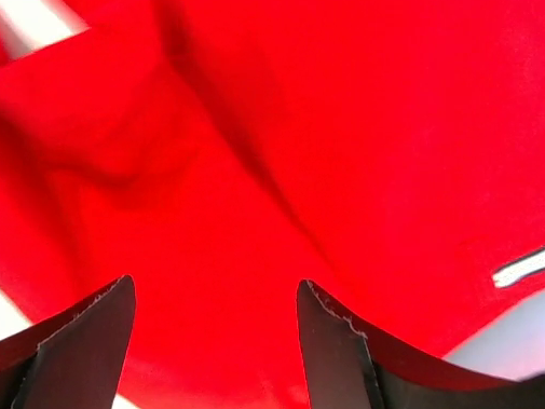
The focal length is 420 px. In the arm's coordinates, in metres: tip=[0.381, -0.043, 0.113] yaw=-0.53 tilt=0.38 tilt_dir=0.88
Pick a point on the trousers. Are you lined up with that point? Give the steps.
Trousers: pixel (316, 96)
Going straight down, the gripper lands at: (209, 186)
Error right in the picture ≈ 0.053 m
Error up in the picture ≈ 0.045 m
Picture right, in the arm's axes = (cos(yaw), sin(yaw)) = (cos(-0.53), sin(-0.53)) = (0.863, -0.506)
Picture up, in the arm's axes = (-sin(yaw), cos(yaw)) = (0.506, 0.863)
Move = error right * picture right + error up * picture up = 0.053 * (0.863, -0.506) + 0.045 * (0.506, 0.863) = (0.069, 0.012) m
New position = tip + move = (0.381, -0.043) + (0.069, 0.012) = (0.450, -0.031) m
Distance to move = sqrt(0.069^2 + 0.012^2) = 0.070 m
Lined up (within 0.02 m)? 0.070 >= 0.02, so no
